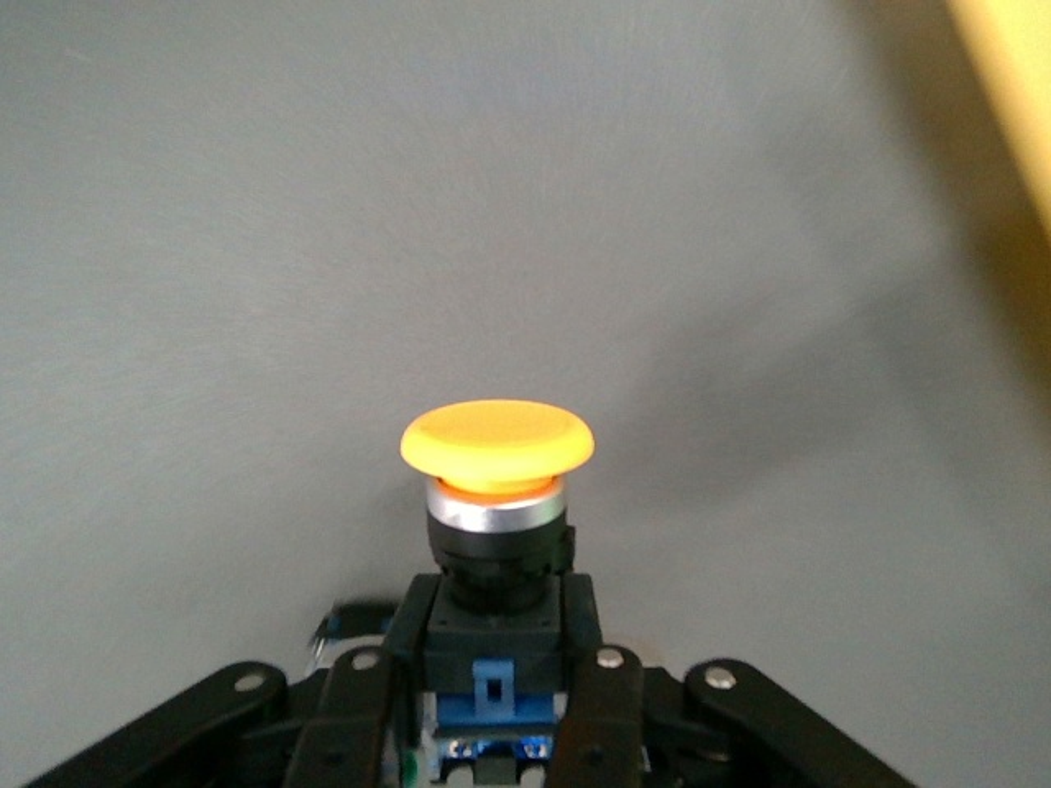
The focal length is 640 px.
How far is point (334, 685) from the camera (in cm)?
10.9
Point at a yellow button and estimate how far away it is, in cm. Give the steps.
Pixel: (486, 447)
Opposite edges: (401, 447), (593, 447)
Apparent span = 593 − 401 = 192 px
Actual span ≈ 3.8 cm
Distance from the camera = focal length × actual span ÷ apparent span = 640 × 3.8 ÷ 192 = 12.7 cm
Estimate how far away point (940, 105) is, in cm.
21.8
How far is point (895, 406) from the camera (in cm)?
24.8
